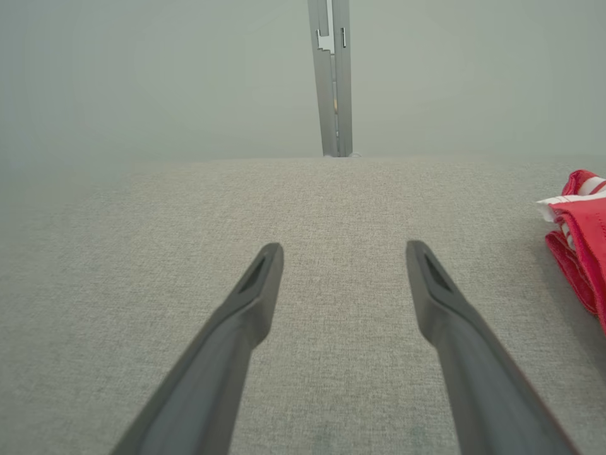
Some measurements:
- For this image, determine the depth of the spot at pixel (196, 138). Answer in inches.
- Around 30.6 inches
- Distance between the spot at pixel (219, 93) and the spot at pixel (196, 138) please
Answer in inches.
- Around 5.2 inches
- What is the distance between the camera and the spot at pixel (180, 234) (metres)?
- Around 0.307 metres
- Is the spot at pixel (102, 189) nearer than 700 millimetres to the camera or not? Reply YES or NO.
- YES
